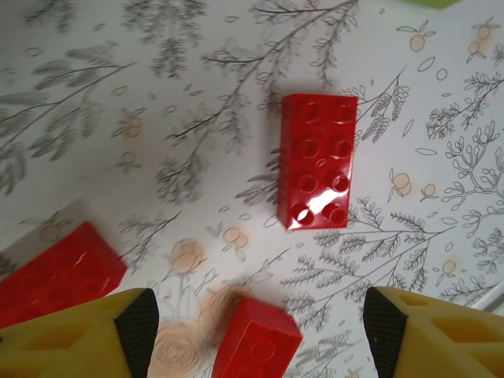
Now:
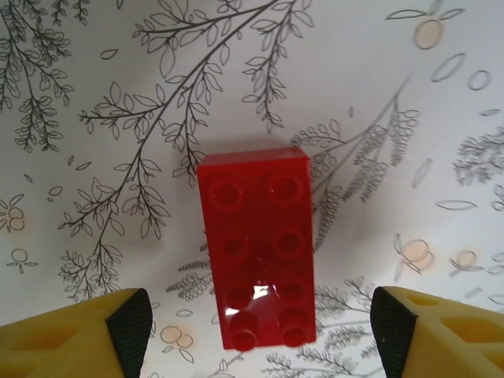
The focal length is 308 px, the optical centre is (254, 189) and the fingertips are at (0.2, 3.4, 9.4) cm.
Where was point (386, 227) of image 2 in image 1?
[385, 162]
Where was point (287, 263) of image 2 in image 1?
[340, 164]
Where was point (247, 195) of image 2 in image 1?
[324, 115]
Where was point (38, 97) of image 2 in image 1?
[176, 39]
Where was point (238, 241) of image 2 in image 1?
[314, 144]
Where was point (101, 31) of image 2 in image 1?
[229, 4]
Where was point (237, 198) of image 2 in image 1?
[317, 115]
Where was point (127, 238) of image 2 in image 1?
[216, 151]
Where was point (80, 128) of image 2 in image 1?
[200, 65]
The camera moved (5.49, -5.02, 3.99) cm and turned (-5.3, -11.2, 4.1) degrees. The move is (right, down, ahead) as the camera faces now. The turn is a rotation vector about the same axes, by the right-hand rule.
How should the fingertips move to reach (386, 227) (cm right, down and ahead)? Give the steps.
Same point in image 1: (385, 162)
Lens distortion: small
Corrected for the turn = (385, 162) rotated by (5.3, 11.2, -4.1) degrees = (463, 115)
Parallax in y = 115 - 227 = -112 px
Pixels from centre = 115 - 189 = -74 px
Depth = (focal length * move down - pixels from centre * move ahead) / parallax = (308 * (-5.02) - (-74) * 3.99) / (-112) = (-1546.16 - (-295.26)) / (-112) = -1250.9 / (-112) = 11.2 cm
Right of the camera = (x - centre x) * depth / focal length = (386 - 254) * 11.2 / 308 = 4.8 cm
Down from the camera = (y - centre y) * depth / focal length = (227 - 189) * 11.2 / 308 = 1.4 cm
Offset = (right, down, depth) - fingertips = (4.8, 1.4, 11.2) - (0.2, 3.4, 9.4) = (4.6, -2.0, 1.8) cm
Between the fingers? no
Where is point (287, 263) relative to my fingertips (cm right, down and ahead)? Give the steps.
Same point in image 1: (340, 164)
Lens distortion: small
Corrected for the turn = (340, 164) rotated by (5.3, 11.2, -4.1) degrees = (408, 123)
Parallax in y = 123 - 263 = -140 px
Pixels from centre = 123 - 189 = -66 px
Depth = (focal length * move down - pixels from centre * move ahead) / parallax = (308 * (-5.02) - (-66) * 3.99) / (-140) = (-1546.16 - (-263.34)) / (-140) = -1282.82 / (-140) = 9.2 cm
Right of the camera = (x - centre x) * depth / focal length = (287 - 254) * 9.2 / 308 = 1.0 cm
Down from the camera = (y - centre y) * depth / focal length = (263 - 189) * 9.2 / 308 = 2.2 cm
Offset = (right, down, depth) - fingertips = (1.0, 2.2, 9.2) - (0.2, 3.4, 9.4) = (0.8, -1.2, -0.2) cm
Between the fingers? maybe
